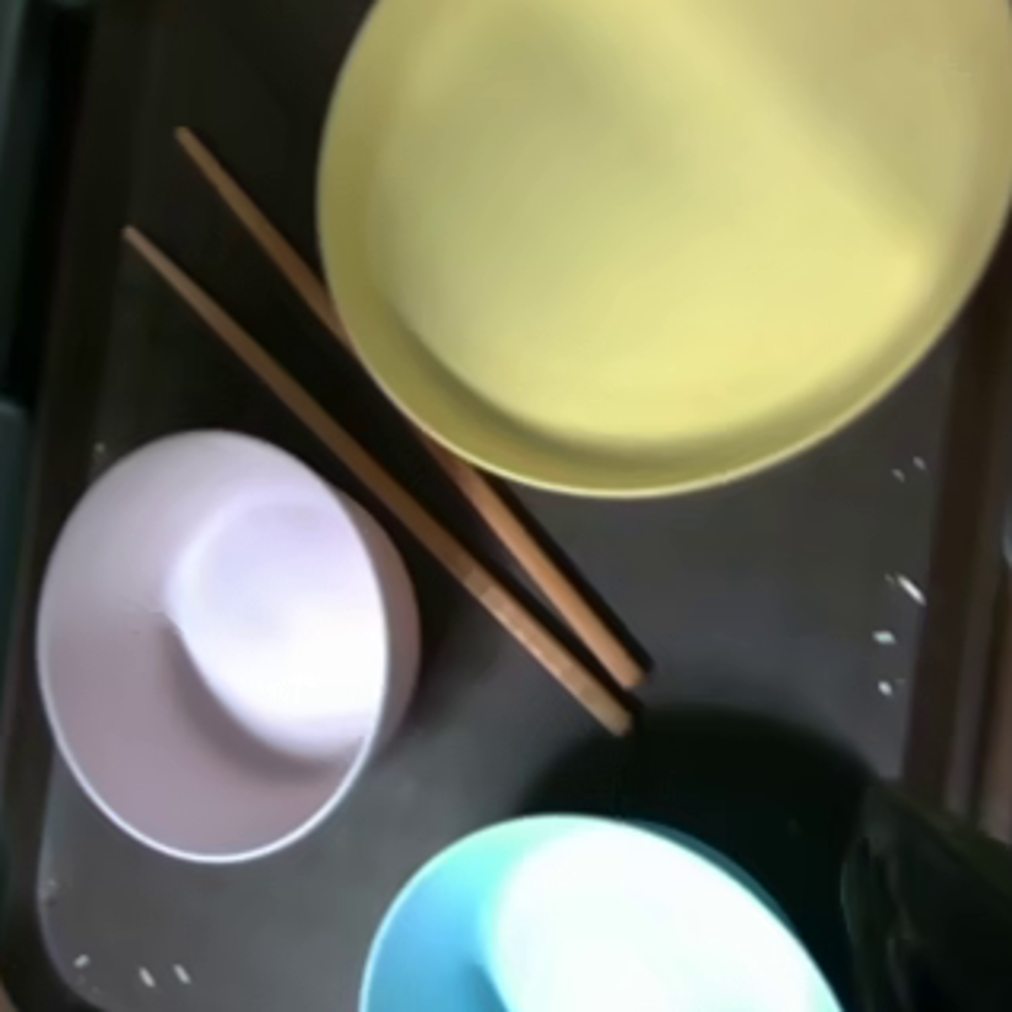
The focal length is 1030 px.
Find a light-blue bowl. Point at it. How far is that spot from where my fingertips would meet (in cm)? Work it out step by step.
Where the fingertips would meet: pixel (410, 868), depth ≈ 9.5 cm
Light-blue bowl: pixel (582, 943), depth ≈ 28.0 cm
Forward = object depth − fingertip depth = 28.0 − 9.5 = 18.5 cm
Right of the fingertips ≈ 4.6 cm
Down from the fingertips ≈ 8.9 cm
Straight-line distance = √(forward² + right² + down²) = √(18.5² + 4.6² + 8.9²) = 21.0 cm
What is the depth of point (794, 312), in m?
0.269
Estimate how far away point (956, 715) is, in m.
0.247
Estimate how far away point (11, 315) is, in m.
0.375
